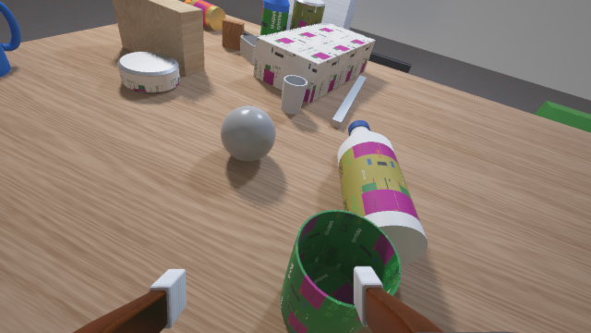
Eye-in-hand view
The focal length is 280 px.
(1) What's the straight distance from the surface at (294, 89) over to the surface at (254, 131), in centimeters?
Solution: 15.0 cm.
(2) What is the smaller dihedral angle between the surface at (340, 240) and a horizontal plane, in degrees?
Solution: 89°.
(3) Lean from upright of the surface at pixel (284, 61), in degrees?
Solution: 0°.
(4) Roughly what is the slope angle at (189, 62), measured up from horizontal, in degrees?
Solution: 90°.
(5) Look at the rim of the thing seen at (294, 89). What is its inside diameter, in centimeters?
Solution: 3.4 cm.
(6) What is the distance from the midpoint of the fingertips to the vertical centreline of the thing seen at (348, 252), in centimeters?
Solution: 6.6 cm.
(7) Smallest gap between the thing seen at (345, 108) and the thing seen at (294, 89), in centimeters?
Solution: 5.7 cm.
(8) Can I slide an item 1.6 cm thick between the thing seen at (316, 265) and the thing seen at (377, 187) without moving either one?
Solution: No.
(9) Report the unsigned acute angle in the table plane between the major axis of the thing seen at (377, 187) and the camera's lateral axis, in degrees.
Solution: 87°.
